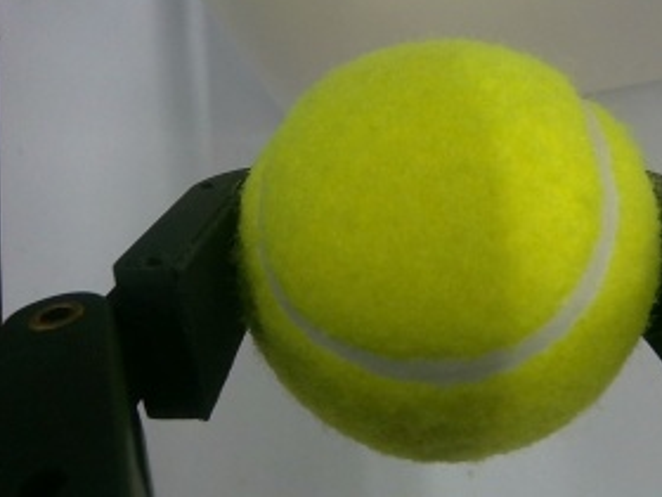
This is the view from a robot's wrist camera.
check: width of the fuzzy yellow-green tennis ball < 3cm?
No

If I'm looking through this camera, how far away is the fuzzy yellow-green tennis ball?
The fuzzy yellow-green tennis ball sits about 6.8cm away.

